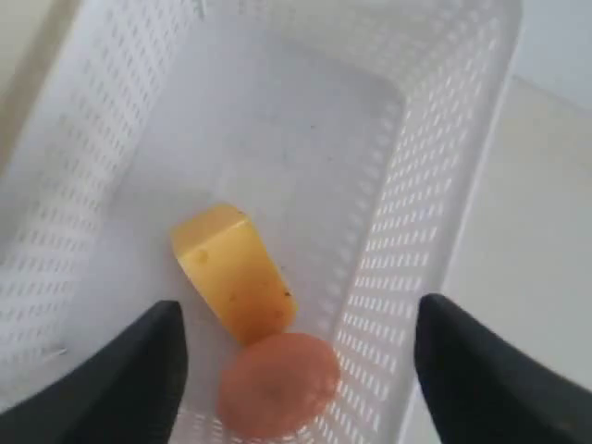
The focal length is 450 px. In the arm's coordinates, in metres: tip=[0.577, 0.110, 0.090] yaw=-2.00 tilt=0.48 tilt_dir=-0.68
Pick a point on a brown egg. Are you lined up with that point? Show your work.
Brown egg: pixel (277, 385)
Where the gripper would land: (268, 298)
Offset right in the image ≈ 0.003 m
Offset up in the image ≈ -0.034 m
Image right, in the arm's axes = (cos(yaw), sin(yaw)) = (cos(-2.00), sin(-2.00)) = (-0.416, -0.909)
Image up, in the arm's axes = (-sin(yaw), cos(yaw)) = (0.909, -0.416)
Move = offset right * image right + offset up * image up = 0.003 * (-0.416, -0.909) + (-0.034) * (0.909, -0.416) = (-0.032, 0.011) m
New position = tip + move = (0.577, 0.110) + (-0.032, 0.011) = (0.545, 0.121) m
Distance to move = sqrt((-0.032)^2 + 0.011^2) = 0.034 m
Lined up (within 0.02 m)? 0.034 >= 0.02, so no
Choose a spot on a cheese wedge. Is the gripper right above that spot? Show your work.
Cheese wedge: pixel (231, 272)
Where the gripper would land: (268, 298)
Offset right in the image ≈ -0.017 m
Offset up in the image ≈ 0.012 m
Image right, in the arm's axes = (cos(yaw), sin(yaw)) = (cos(-2.00), sin(-2.00)) = (-0.416, -0.909)
Image up, in the arm's axes = (-sin(yaw), cos(yaw)) = (0.909, -0.416)
Move = offset right * image right + offset up * image up = -0.017 * (-0.416, -0.909) + 0.012 * (0.909, -0.416) = (0.018, 0.010) m
New position = tip + move = (0.577, 0.110) + (0.018, 0.010) = (0.595, 0.120) m
Distance to move = sqrt(0.018^2 + 0.010^2) = 0.021 m
Lined up (within 0.02 m)? 0.021 >= 0.02, so no
